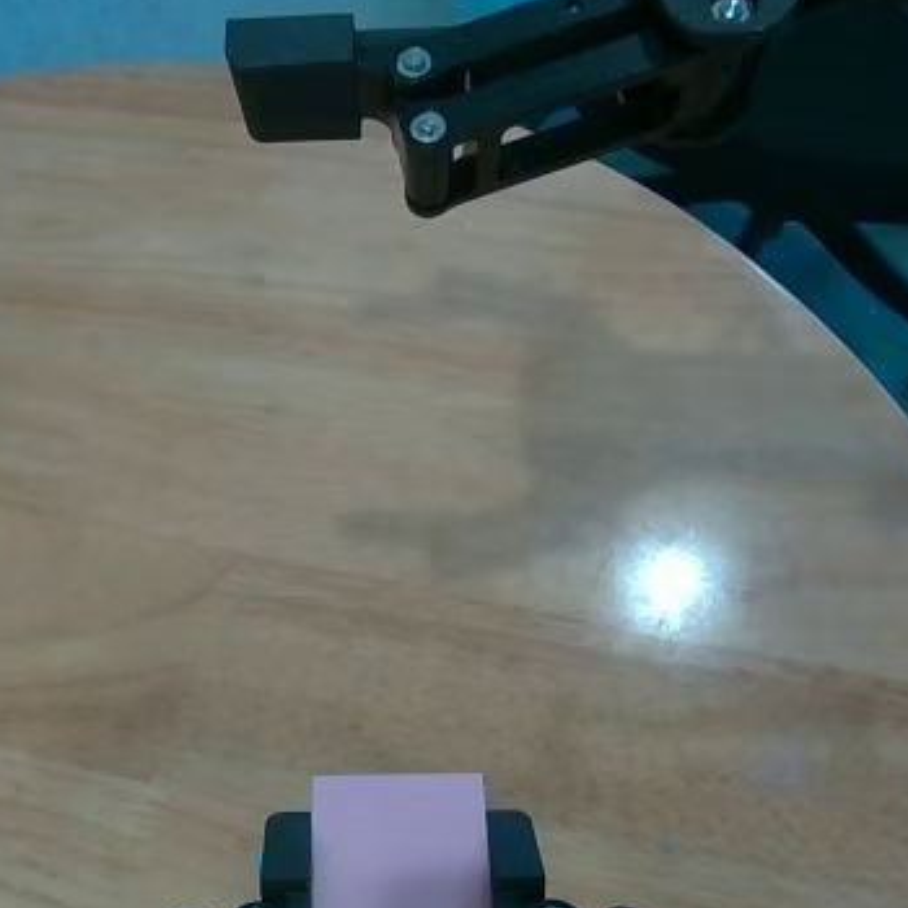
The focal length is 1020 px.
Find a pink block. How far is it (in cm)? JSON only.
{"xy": [403, 875], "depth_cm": 16.8}
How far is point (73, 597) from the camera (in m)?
0.306
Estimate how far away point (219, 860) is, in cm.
26.4
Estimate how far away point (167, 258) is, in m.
0.375
